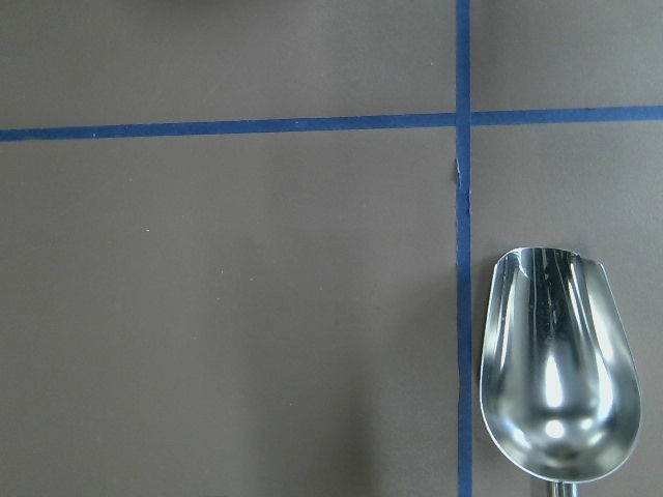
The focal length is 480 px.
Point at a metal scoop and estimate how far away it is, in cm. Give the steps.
Position in the image: (560, 390)
Edges: (481, 372), (635, 372)
Size in pixels = 635 − 481 = 154 px
True size ≈ 10.0 cm
Depth = focal length × true size ÷ size in pixels = 480 × 10.0 ÷ 154 = 31.2 cm
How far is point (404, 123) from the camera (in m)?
0.353
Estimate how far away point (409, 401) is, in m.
0.348
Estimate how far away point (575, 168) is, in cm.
33.9
